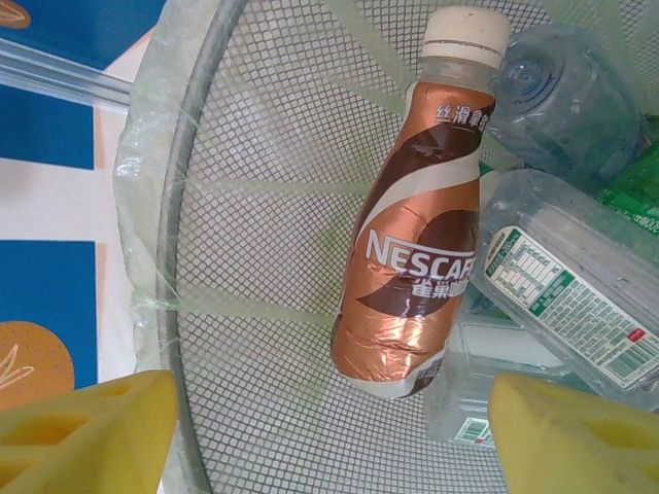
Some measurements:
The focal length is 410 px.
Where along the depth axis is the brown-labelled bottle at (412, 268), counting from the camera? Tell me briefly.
I'd estimate 6.4 inches.
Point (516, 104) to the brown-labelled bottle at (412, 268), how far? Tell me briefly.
Somewhere around 3.3 inches.
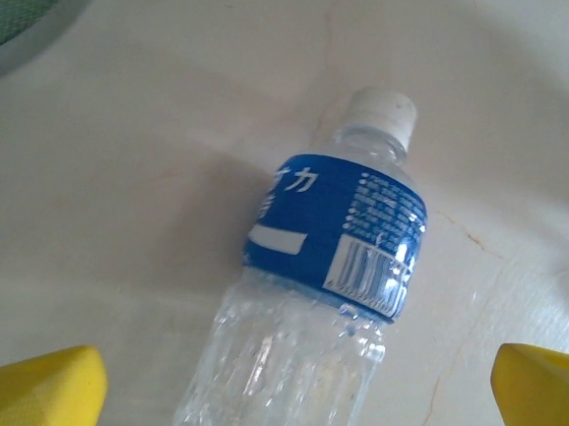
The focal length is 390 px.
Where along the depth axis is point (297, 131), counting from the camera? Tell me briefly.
I'd estimate 7.5 inches.
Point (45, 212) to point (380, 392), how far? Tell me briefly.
Somewhere around 6.6 inches.
